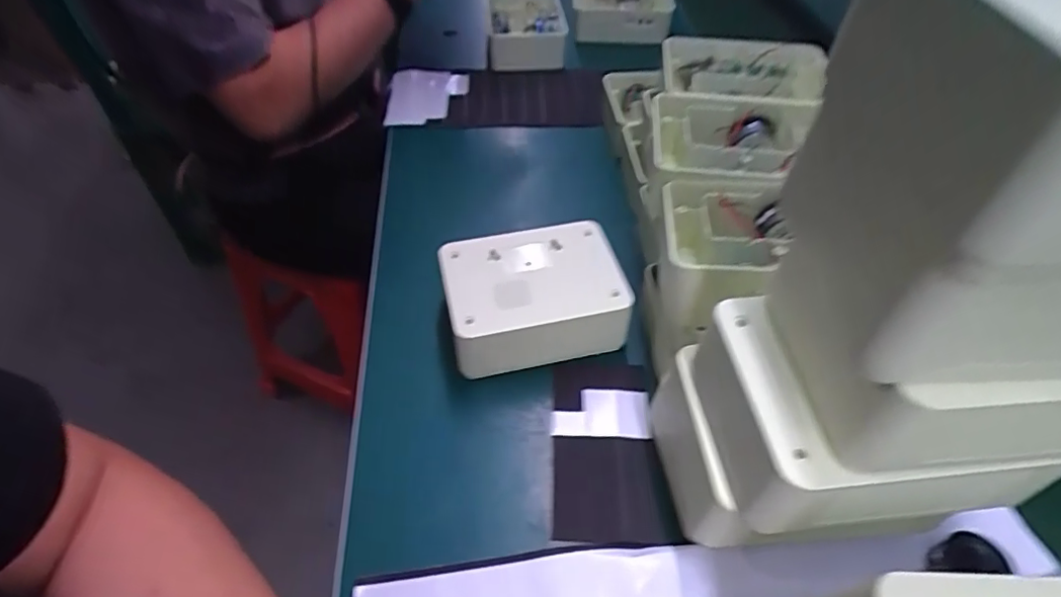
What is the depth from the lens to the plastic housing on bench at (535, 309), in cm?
48.3
